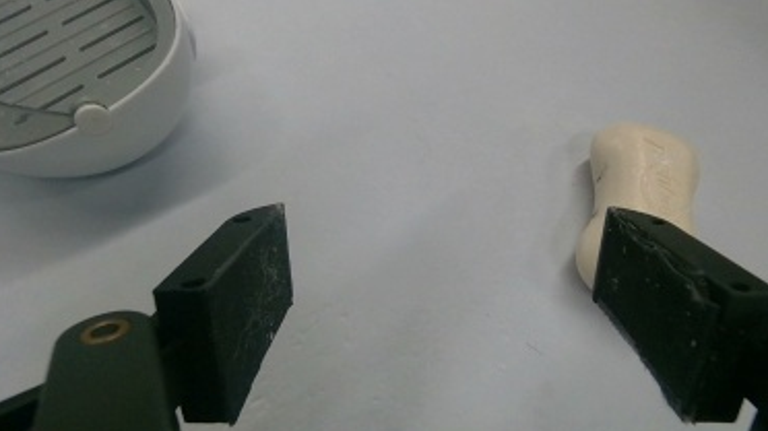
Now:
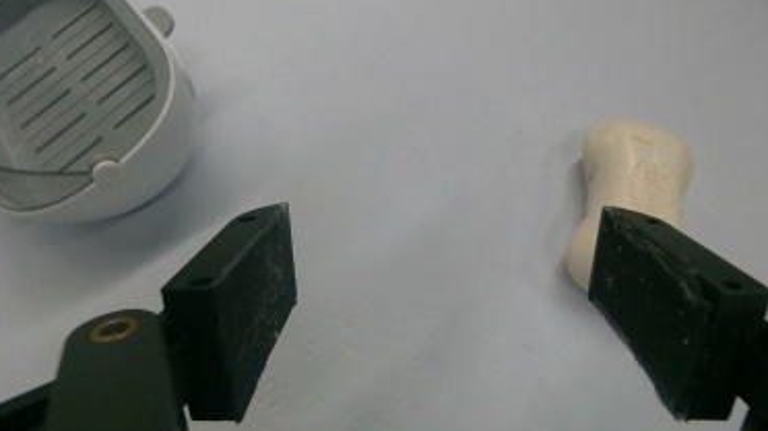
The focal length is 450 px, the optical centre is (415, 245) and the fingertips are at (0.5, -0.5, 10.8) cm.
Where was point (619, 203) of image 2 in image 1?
[628, 204]
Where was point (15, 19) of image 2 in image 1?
out of view
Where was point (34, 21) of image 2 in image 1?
out of view
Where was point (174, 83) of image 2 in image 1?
[179, 34]
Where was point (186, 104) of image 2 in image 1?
[187, 60]
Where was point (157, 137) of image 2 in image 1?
[153, 88]
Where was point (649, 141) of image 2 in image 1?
[660, 144]
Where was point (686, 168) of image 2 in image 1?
[695, 172]
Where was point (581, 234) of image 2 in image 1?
[588, 233]
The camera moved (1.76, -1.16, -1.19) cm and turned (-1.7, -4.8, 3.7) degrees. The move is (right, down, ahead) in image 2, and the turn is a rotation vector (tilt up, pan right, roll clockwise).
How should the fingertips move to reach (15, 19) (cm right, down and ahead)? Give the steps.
Same point in image 1: out of view, so can't triangulate
Depth by eye ≈ 20.3 cm
Right of the camera ≈ -18.2 cm
Down from the camera ≈ -10.3 cm
Offset = (right, down, depth) - fingertips = (-18.2, -10.3, 20.3) - (0.5, -0.5, 10.8) = (-18.7, -9.8, 9.5) cm
Is that point where the fingertips would close? no
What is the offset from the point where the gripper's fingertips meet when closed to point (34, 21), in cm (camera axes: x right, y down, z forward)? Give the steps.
Same point in image 1: out of view, so can't triangulate
Depth by eye ≈ 20.4 cm
Right of the camera ≈ -17.5 cm
Down from the camera ≈ -10.3 cm
Offset = (right, down, depth) - fingertips = (-17.5, -10.3, 20.4) - (0.5, -0.5, 10.8) = (-18.0, -9.8, 9.6) cm
Is that point where the fingertips would close? no
